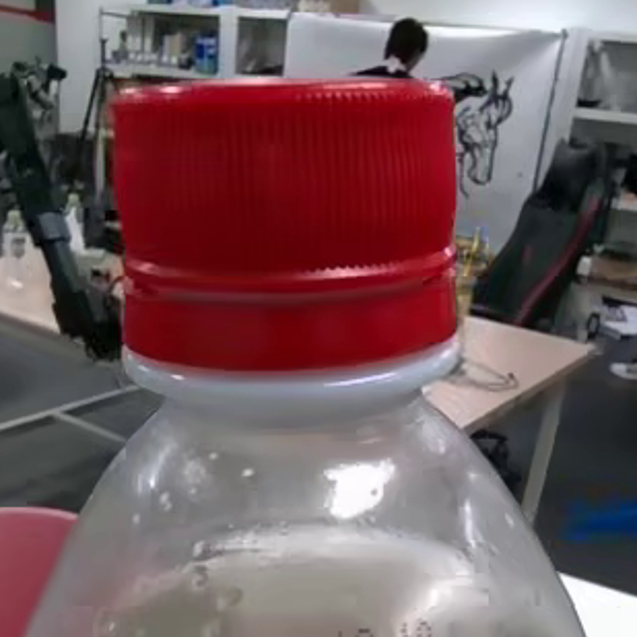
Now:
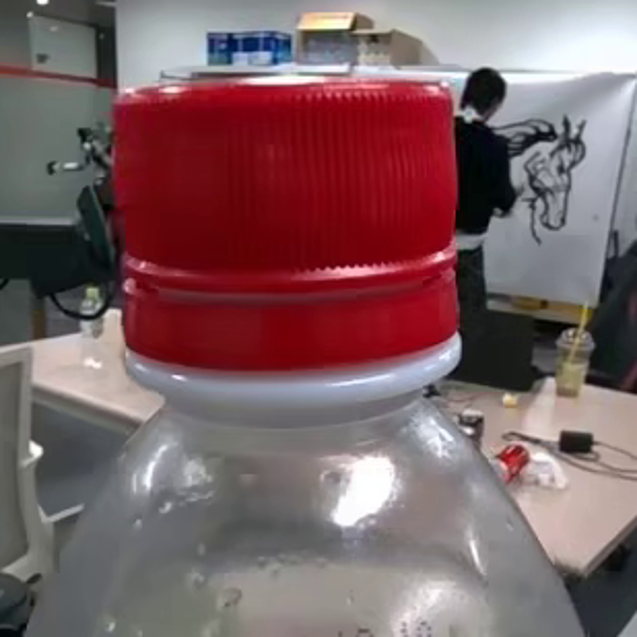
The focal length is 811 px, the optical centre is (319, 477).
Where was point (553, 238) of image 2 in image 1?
[479, 192]
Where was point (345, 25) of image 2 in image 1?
out of view
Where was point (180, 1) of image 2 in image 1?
out of view
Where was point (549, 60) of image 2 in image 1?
[484, 16]
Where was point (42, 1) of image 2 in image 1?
out of view
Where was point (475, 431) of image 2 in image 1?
hidden
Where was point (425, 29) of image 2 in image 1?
out of view
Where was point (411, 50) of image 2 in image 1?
out of view
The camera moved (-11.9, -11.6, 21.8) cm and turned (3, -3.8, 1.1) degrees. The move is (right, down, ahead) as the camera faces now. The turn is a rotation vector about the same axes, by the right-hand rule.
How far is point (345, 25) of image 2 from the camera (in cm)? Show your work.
Match in image 1: out of view, so can't triangulate
Depth: about 642.9 cm
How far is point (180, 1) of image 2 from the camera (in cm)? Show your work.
Match in image 1: out of view, so can't triangulate
Depth: about 725.1 cm
